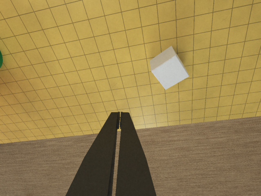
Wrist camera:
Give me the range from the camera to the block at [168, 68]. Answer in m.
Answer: 0.249 metres
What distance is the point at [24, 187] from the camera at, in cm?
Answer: 219.4 centimetres
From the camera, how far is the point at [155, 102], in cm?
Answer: 34.4 centimetres
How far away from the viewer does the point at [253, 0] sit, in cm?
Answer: 22.9 centimetres
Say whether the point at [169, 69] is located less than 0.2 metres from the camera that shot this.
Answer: no
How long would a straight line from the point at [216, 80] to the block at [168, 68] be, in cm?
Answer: 12.1 centimetres
